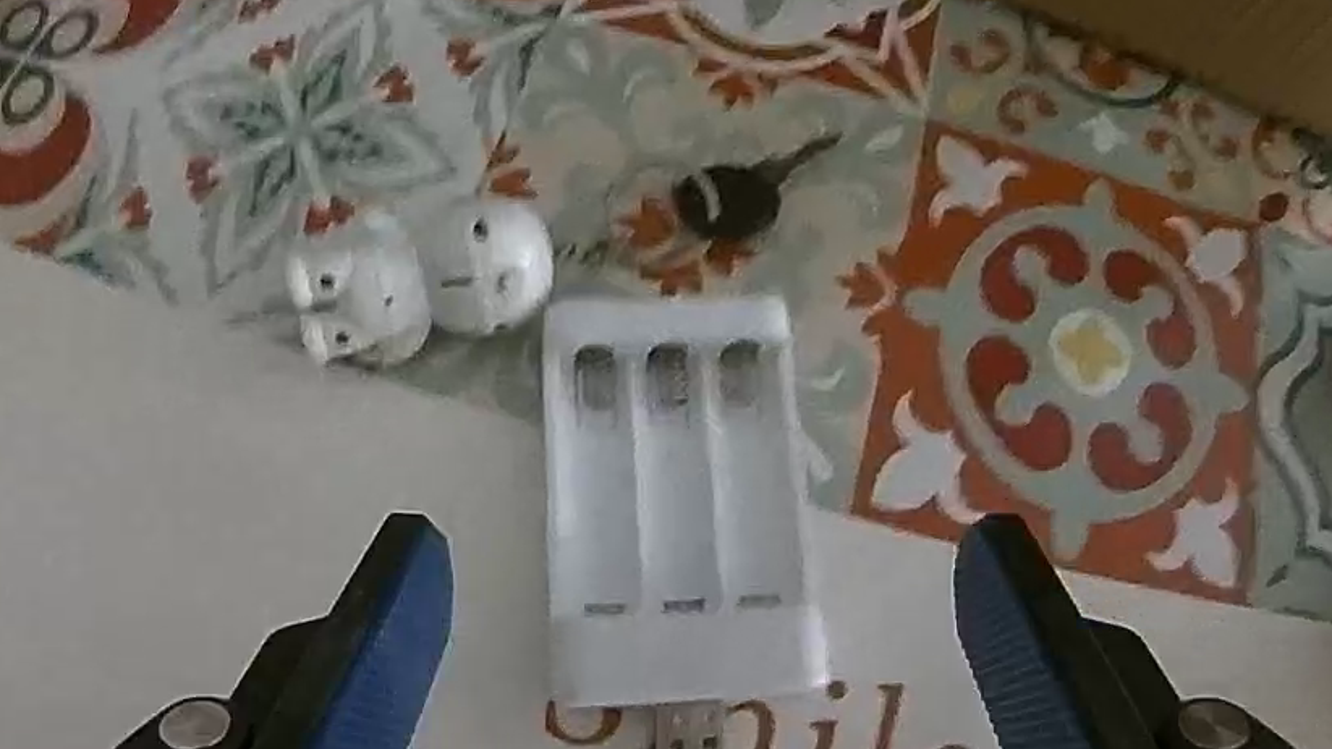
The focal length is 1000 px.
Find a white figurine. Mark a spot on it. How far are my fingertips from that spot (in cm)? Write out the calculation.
Where the fingertips would meet: at (701, 539), depth ~ 13.1 cm
White figurine: at (368, 285), depth ~ 17.5 cm
Ahead = object depth - fingertip depth = 17.5 - 13.1 = 4.4 cm
Right of the fingertips ~ -6.1 cm
Down from the fingertips ~ -3.4 cm
Straight-line distance = sqrt(ahead**2 + right**2 + down**2) = sqrt(4.4**2 + (-6.1)**2 + (-3.4)**2) = 8.3 cm
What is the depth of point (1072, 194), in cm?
22.7
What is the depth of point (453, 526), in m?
0.178
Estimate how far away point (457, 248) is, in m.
0.176
